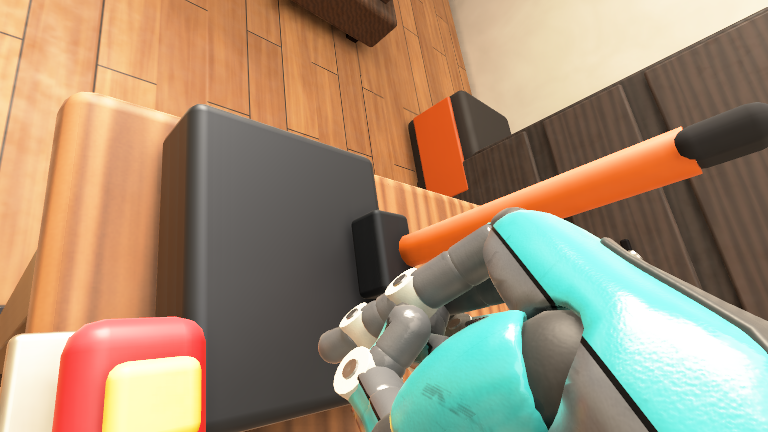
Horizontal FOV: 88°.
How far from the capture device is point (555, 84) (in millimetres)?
2145

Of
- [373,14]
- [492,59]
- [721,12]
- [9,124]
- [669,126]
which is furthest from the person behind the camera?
[492,59]

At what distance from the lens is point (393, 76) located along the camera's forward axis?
1.909 metres

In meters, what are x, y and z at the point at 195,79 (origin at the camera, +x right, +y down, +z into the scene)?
(-0.532, -0.385, 1.129)

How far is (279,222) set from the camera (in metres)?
0.214

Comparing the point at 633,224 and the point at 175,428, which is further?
the point at 633,224

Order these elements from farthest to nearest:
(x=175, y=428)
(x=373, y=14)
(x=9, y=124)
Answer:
(x=373, y=14) > (x=9, y=124) > (x=175, y=428)

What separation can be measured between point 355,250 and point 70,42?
3.506 feet

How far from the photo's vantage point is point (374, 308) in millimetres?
101

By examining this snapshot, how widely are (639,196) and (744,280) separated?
30.4 cm

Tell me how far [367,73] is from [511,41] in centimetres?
110.9

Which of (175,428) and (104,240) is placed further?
(104,240)

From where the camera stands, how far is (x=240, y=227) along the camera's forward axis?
19.7 cm

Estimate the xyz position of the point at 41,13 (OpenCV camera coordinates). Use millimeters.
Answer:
(-771, -456, 901)

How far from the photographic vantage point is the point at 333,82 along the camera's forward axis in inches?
61.73

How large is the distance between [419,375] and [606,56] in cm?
235.5

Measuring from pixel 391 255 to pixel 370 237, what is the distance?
16 millimetres

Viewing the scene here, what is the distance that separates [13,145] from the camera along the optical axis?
2.581ft

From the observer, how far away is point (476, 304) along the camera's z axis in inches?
4.09

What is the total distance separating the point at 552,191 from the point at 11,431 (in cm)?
20.6

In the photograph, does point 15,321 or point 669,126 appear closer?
point 15,321

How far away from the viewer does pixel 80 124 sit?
0.684ft

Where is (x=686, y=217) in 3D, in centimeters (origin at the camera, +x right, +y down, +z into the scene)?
(79.9, 0.4, 105.7)
